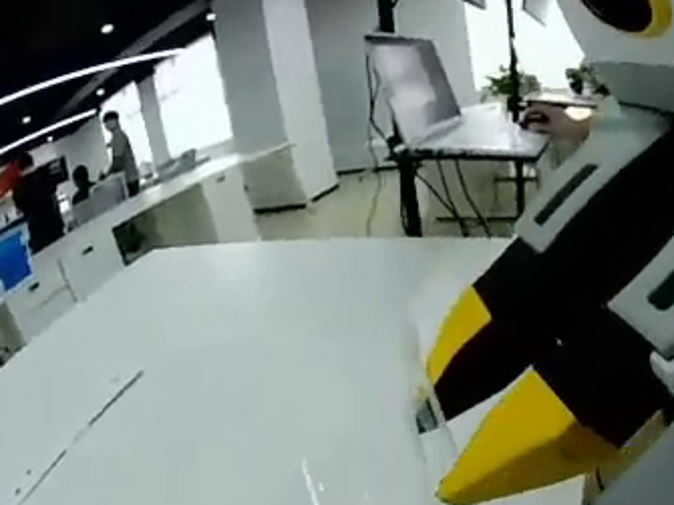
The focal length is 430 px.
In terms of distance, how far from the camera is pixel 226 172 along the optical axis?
347.5cm

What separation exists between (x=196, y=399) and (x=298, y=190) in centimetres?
414.8

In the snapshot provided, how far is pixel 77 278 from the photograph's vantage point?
224.5cm

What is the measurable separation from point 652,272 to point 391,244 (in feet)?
2.285

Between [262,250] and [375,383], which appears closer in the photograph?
[375,383]

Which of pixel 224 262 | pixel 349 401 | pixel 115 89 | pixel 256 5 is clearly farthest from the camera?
pixel 115 89

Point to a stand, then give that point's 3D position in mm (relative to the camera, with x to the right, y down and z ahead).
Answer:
(409, 194), at (160, -134, 957)

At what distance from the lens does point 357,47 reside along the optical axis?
4701 millimetres

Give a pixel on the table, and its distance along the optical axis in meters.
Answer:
(165, 431), 0.441 meters

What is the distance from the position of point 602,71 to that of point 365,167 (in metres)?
5.258

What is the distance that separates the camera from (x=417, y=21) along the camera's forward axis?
403.7cm

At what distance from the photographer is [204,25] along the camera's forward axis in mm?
5034

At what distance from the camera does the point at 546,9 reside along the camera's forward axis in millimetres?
1383

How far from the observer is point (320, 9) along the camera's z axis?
4706 mm

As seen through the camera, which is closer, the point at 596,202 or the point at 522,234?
the point at 596,202

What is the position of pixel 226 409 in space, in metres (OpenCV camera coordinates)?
(-0.131, 0.169, 0.450)

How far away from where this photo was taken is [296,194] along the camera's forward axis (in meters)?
4.574

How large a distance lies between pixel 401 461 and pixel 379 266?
0.408m

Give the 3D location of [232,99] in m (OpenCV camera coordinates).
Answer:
(-1.256, -1.760, 4.608)
